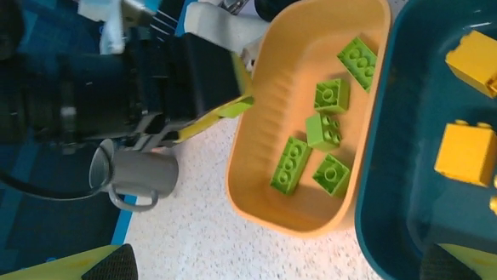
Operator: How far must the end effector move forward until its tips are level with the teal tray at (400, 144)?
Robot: Approx. 19.1 centimetres
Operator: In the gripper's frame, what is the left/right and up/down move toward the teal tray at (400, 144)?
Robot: Right by 10.9 centimetres / down by 6.1 centimetres
